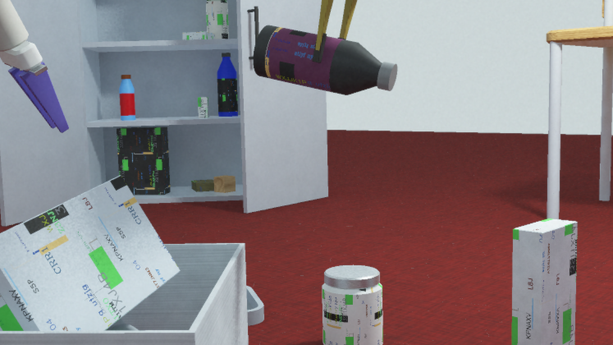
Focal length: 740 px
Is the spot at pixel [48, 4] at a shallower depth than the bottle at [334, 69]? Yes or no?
no
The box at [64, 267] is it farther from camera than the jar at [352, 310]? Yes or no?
no
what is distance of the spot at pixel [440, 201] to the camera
216.5 cm
